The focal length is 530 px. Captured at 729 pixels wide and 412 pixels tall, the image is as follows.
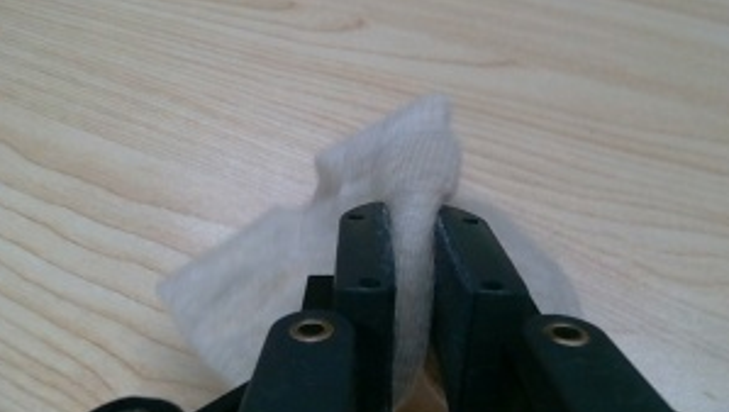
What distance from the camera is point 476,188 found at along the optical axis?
179mm

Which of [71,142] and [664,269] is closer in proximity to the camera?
[664,269]

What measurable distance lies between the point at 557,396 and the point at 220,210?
0.453 feet

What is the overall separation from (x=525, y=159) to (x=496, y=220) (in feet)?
0.093

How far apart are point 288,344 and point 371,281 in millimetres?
17

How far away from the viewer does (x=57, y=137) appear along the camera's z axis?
197 mm

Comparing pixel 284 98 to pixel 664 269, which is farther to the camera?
pixel 284 98

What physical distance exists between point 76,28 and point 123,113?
6.1cm

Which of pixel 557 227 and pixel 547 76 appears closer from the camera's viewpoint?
pixel 557 227

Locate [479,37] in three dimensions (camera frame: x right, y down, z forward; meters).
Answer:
(0.047, -0.069, 0.221)

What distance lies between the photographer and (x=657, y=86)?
0.203 metres

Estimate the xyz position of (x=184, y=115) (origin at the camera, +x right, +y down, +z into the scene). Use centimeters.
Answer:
(-6.8, -3.4, 20.1)

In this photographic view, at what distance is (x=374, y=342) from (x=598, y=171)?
135 millimetres

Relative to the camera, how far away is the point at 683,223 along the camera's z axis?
0.556ft

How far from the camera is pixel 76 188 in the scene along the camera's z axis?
0.601ft

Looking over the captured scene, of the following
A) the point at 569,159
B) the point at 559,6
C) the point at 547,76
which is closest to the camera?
the point at 569,159

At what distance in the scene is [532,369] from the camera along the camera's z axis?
2.60 inches

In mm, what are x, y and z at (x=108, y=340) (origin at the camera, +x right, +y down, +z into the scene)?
(-75, 39, 152)

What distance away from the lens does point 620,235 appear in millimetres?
167

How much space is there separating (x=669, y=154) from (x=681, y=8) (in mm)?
84

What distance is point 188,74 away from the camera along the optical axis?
8.41 inches

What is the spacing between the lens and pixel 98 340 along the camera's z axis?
152 millimetres

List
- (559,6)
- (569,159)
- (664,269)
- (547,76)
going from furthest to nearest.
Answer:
(559,6), (547,76), (569,159), (664,269)
